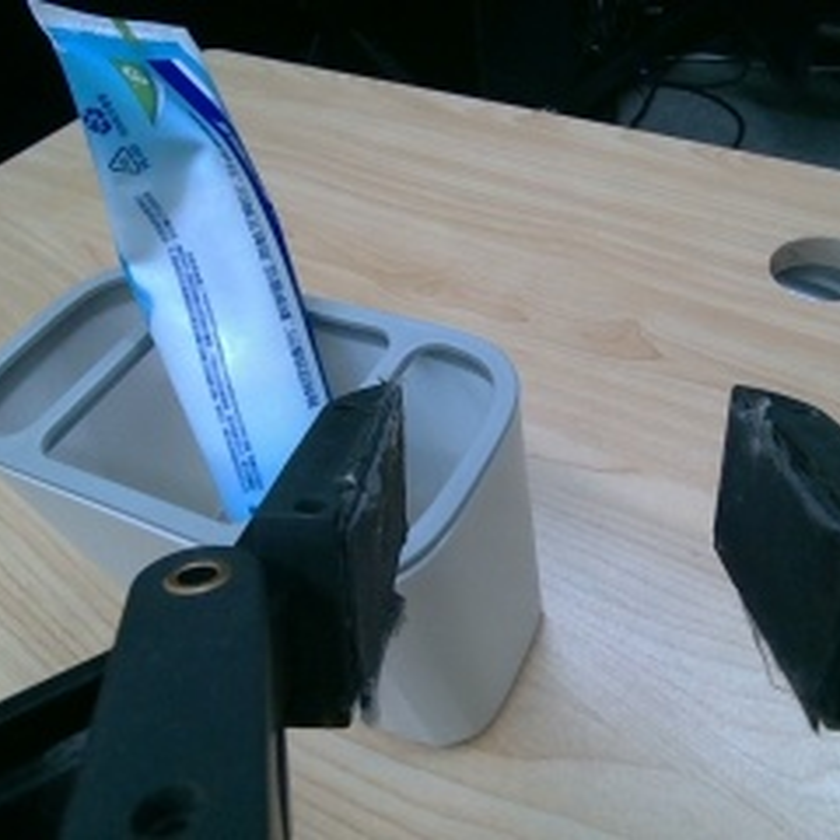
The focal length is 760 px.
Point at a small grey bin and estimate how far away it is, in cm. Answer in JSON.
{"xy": [68, 414], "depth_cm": 19.7}
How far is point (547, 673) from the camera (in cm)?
25.1
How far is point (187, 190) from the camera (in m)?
0.185
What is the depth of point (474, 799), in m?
0.228
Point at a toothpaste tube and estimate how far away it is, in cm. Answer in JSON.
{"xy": [208, 267], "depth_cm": 19.2}
